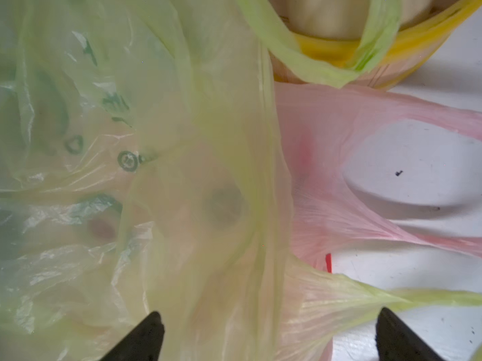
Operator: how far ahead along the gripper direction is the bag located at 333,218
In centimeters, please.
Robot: 7.2
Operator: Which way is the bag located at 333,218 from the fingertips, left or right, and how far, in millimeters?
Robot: right 47
